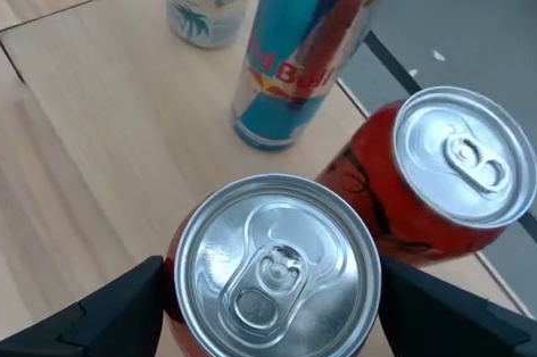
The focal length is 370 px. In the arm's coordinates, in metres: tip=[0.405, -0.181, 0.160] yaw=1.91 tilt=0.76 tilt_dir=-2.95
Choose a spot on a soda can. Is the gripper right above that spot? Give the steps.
Soda can: pixel (273, 267)
Spot straight below the gripper: (274, 269)
Offset right in the image ≈ -0.003 m
Offset up in the image ≈ -0.001 m
Image right, in the arm's axes = (cos(yaw), sin(yaw)) = (cos(1.91), sin(1.91)) = (-0.333, 0.943)
Image up, in the arm's axes = (-sin(yaw), cos(yaw)) = (-0.943, -0.333)
Move = offset right * image right + offset up * image up = -0.003 * (-0.333, 0.943) + (-0.001) * (-0.943, -0.333) = (0.002, -0.002) m
Target = tip + move = (0.405, -0.181) + (0.002, -0.002) = (0.407, -0.183) m
Distance to move = sqrt(0.002^2 + (-0.002)^2) = 0.003 m
Lined up (within 0.02 m)? 0.003 < 0.02, so yes
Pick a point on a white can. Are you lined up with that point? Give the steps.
White can: pixel (205, 21)
Spot straight below the gripper: (274, 269)
Offset right in the image ≈ -0.022 m
Offset up in the image ≈ 0.186 m
Image right, in the arm's axes = (cos(yaw), sin(yaw)) = (cos(1.91), sin(1.91)) = (-0.333, 0.943)
Image up, in the arm's axes = (-sin(yaw), cos(yaw)) = (-0.943, -0.333)
Move = offset right * image right + offset up * image up = -0.022 * (-0.333, 0.943) + 0.186 * (-0.943, -0.333) = (-0.168, -0.083) m
Target = tip + move = (0.405, -0.181) + (-0.168, -0.083) = (0.237, -0.264) m
Distance to move = sqrt((-0.168)^2 + (-0.083)^2) = 0.187 m
Lined up (within 0.02 m)? 0.187 >= 0.02, so no
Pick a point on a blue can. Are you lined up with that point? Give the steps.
Blue can: pixel (306, 35)
Spot straight below the gripper: (274, 269)
Offset right in the image ≈ 0.019 m
Offset up in the image ≈ 0.102 m
Image right, in the arm's axes = (cos(yaw), sin(yaw)) = (cos(1.91), sin(1.91)) = (-0.333, 0.943)
Image up, in the arm's axes = (-sin(yaw), cos(yaw)) = (-0.943, -0.333)
Move = offset right * image right + offset up * image up = 0.019 * (-0.333, 0.943) + 0.102 * (-0.943, -0.333) = (-0.103, -0.016) m
Target = tip + move = (0.405, -0.181) + (-0.103, -0.016) = (0.302, -0.197) m
Distance to move = sqrt((-0.103)^2 + (-0.016)^2) = 0.104 m
Lined up (within 0.02 m)? 0.104 >= 0.02, so no
